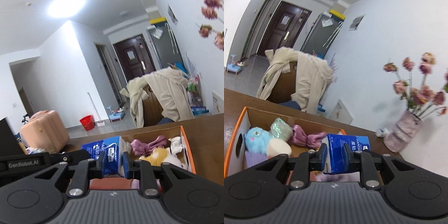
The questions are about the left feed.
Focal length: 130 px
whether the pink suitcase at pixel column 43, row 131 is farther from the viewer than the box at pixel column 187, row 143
yes
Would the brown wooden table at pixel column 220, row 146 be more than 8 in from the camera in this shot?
yes
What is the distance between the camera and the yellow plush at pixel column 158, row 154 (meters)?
0.300 m
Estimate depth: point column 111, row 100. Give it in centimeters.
332.7 cm
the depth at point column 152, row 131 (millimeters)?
397 mm
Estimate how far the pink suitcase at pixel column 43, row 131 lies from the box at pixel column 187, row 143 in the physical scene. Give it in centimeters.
63.8 cm
